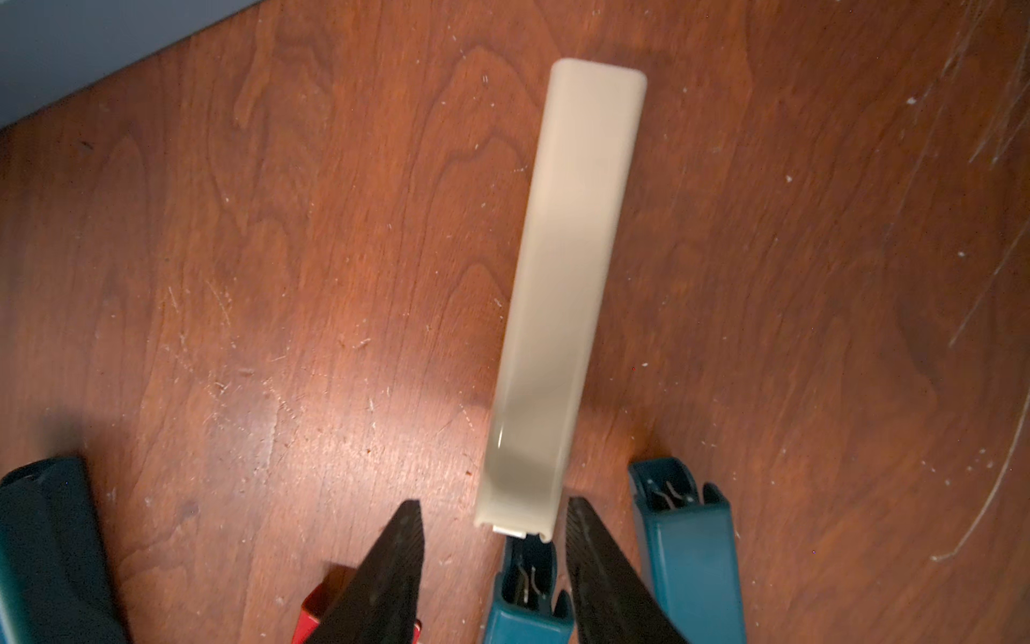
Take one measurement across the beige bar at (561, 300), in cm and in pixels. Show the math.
Real size ≈ 2.6 cm
Opposite edges: (512, 291), (599, 307)
Apparent size = √((599 − 512)² + (307 − 291)²) = 88 px
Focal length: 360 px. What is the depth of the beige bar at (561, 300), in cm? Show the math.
Distance = focal length × real size / apparent size = 360 × 2.6 / 88 = 10.6 cm
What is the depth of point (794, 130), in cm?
13.6
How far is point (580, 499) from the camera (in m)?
0.094
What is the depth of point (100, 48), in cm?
12.5
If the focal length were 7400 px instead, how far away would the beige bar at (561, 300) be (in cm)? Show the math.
Distance = focal length × real size / apparent size = 7400 × 2.6 / 88 = 218.6 cm
